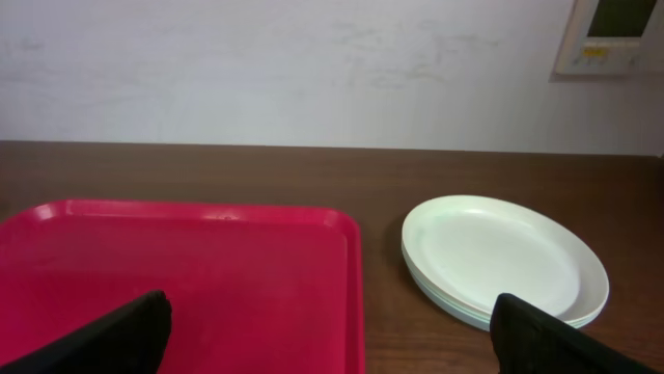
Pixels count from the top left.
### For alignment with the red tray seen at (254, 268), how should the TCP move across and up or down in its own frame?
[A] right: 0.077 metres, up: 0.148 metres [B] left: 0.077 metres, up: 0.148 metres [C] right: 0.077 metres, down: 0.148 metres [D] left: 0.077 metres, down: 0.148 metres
[D] left: 0.077 metres, down: 0.148 metres

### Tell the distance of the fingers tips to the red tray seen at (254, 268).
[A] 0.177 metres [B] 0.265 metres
[B] 0.265 metres

